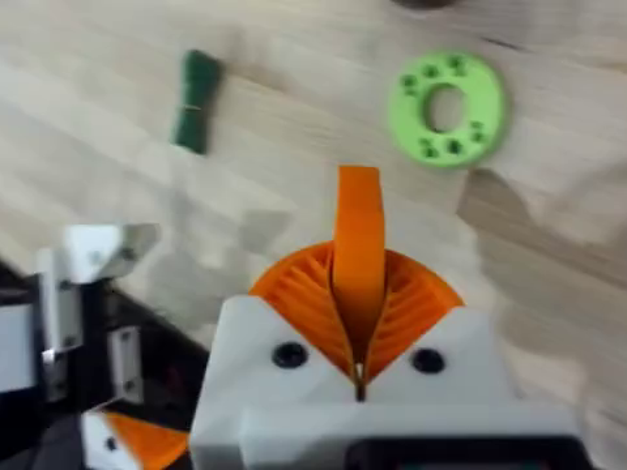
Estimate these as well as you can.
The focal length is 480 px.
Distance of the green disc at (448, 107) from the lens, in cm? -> 36.6cm
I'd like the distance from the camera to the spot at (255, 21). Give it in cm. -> 45.4cm
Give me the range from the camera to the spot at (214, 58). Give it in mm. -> 481mm
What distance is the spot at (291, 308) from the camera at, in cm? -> 16.6cm
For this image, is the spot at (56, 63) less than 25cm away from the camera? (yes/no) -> no
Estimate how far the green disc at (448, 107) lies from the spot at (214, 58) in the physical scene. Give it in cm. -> 24.6cm
